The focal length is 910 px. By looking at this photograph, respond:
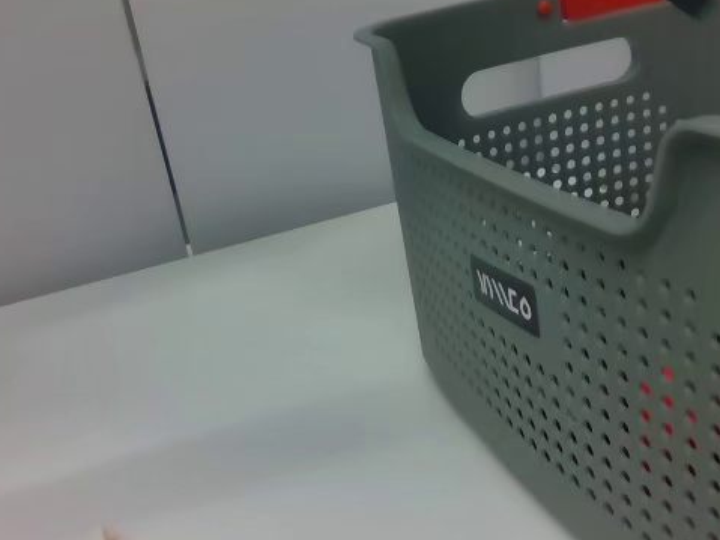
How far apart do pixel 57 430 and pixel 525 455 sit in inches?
11.52

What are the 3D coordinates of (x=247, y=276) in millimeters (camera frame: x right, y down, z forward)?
(-90, 5, 728)

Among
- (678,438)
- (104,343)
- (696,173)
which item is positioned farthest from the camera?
(104,343)

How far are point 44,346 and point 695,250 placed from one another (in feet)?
1.722

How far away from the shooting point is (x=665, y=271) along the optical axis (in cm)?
26.9

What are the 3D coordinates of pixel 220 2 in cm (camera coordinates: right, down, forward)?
(-11.8, -22.5, 77.8)

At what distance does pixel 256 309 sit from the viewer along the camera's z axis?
0.665 meters

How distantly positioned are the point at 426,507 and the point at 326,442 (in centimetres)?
8.1

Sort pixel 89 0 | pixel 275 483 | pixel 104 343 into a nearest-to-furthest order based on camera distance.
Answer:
pixel 275 483 → pixel 104 343 → pixel 89 0

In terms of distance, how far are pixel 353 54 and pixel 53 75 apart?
25.7 cm

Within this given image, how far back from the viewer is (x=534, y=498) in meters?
0.419

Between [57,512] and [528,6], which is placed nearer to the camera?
[57,512]

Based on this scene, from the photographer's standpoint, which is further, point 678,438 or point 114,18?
point 114,18

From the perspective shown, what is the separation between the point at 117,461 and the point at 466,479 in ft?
0.646

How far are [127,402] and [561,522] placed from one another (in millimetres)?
290

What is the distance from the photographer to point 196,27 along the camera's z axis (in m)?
0.780

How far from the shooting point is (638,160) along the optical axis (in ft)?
1.893

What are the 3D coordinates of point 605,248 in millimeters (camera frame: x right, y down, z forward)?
(78, -7, 294)

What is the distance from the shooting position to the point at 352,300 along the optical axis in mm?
653

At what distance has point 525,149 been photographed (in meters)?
0.556

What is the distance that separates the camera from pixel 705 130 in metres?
0.229

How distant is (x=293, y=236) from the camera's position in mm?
794
